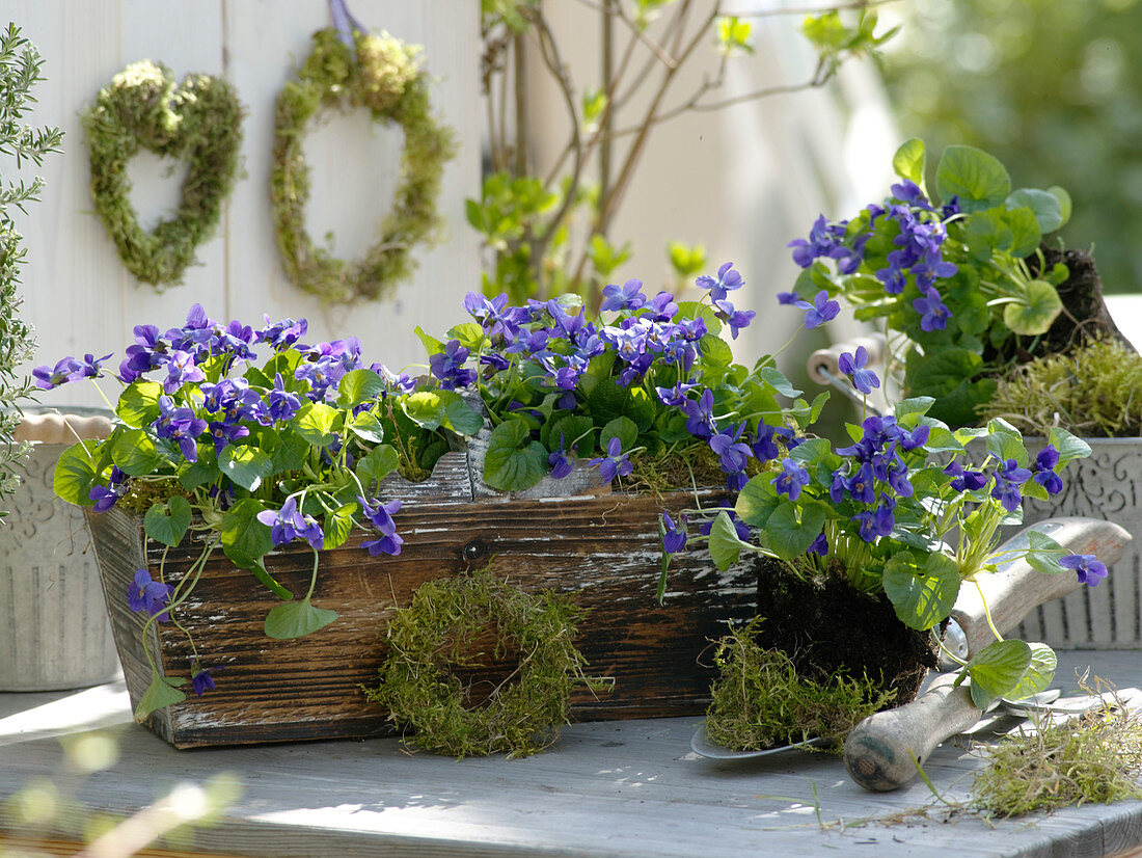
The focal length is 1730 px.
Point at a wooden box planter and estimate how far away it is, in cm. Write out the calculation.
Location: (372, 590)
Edges: (115, 640), (755, 581)
Size in the image = √((755 − 115)² + (640 − 581)²) = 643 px
True size ≈ 24.0 cm
Distance = focal length × true size ÷ size in the image = 1730 × 24.0 ÷ 643 = 64.6 cm
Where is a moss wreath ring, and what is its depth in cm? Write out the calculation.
Location: (420, 161)
Edges: (347, 300), (368, 35)
Size in the image = √((368 − 347)² + (300 − 35)²) = 266 px
True size ≈ 16.4 cm
Distance = focal length × true size ÷ size in the image = 1730 × 16.4 ÷ 266 = 106.7 cm
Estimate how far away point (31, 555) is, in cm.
71.8
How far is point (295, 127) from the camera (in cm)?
101.1
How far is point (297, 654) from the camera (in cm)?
63.6
